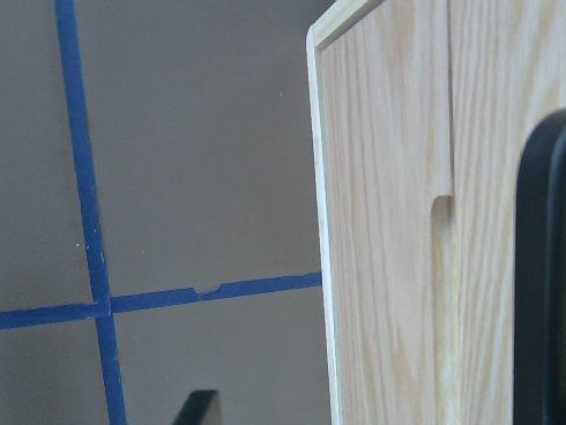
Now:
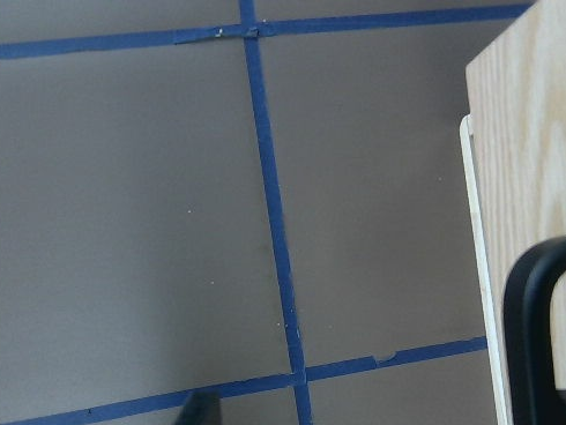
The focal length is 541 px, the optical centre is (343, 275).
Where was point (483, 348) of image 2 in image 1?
[317, 284]
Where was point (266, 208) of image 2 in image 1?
[64, 104]
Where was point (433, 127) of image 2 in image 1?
[276, 33]
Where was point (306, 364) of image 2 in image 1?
[112, 293]
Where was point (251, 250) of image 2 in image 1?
[43, 153]
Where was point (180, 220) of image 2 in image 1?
out of view
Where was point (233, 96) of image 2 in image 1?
out of view
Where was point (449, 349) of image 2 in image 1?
[281, 284]
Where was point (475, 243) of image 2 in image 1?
[315, 170]
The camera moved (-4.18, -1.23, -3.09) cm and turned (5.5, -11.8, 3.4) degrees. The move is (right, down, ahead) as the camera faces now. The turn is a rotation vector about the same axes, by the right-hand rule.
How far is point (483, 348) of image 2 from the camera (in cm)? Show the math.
Match in image 1: (317, 284)
Lens distortion: small
With the camera's turn undone = (317, 284) rotated by (-5.5, 11.8, -3.4) degrees = (432, 335)
Disparity in x = 432 − 483 = -51 px
Pixels from centre = 432 − 343 = 89 px
Depth = (focal length × move right − pixels from centre × move ahead) ÷ disparity = (541 × (-4.18) − 89 × (-3.09)) ÷ (-51) = (-2261.38 − (-275.01)) ÷ (-51) = -1986.37 ÷ (-51) = 38.9 cm
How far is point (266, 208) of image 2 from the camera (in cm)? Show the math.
Match in image 1: (64, 104)
Lens distortion: small
With the camera's turn undone = (64, 104) rotated by (-5.5, 11.8, -3.4) degrees = (191, 183)
Disparity in x = 191 − 266 = -75 px
Pixels from centre = 191 − 343 = -152 px
Depth = (focal length × move right − pixels from centre × move ahead) ÷ disparity = (541 × (-4.18) − (-152) × (-3.09)) ÷ (-75) = (-2261.38 − 469.68) ÷ (-75) = -2731.06 ÷ (-75) = 36.4 cm
